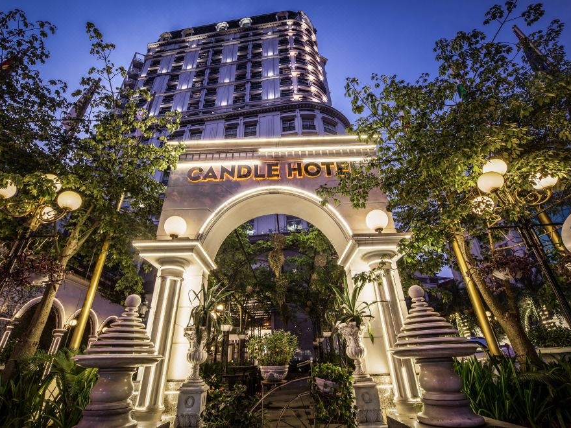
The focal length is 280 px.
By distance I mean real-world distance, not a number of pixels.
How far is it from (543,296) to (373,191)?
809 centimetres

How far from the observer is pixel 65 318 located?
12378mm

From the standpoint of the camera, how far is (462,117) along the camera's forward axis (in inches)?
206

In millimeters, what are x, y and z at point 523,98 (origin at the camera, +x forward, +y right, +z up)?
(7376, 6158, 2992)

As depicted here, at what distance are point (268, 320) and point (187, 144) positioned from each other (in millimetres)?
18288

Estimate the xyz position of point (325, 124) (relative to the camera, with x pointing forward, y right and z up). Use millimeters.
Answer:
(26612, 3785, 8633)

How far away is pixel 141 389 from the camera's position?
4591 millimetres

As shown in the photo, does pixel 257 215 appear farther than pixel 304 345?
No

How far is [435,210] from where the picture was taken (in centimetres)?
727

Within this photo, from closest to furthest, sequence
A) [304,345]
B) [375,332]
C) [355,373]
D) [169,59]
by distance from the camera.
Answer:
[355,373] < [375,332] < [304,345] < [169,59]

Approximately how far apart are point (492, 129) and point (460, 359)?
5.12 meters

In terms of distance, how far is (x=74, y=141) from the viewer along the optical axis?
7891 millimetres

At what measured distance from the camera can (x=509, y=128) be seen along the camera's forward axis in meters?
4.95

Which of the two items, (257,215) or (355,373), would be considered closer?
(355,373)

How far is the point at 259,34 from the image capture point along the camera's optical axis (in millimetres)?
36488

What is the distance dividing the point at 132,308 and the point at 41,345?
13994 millimetres

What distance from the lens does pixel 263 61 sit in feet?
109

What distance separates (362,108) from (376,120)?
43 centimetres

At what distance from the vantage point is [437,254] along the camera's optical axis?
751cm

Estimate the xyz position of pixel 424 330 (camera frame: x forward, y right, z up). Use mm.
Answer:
(3102, 1532, -1286)

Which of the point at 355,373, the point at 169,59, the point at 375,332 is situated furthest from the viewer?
the point at 169,59

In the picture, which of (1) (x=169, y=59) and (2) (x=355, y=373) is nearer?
(2) (x=355, y=373)

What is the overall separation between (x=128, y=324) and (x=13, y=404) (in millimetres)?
2052
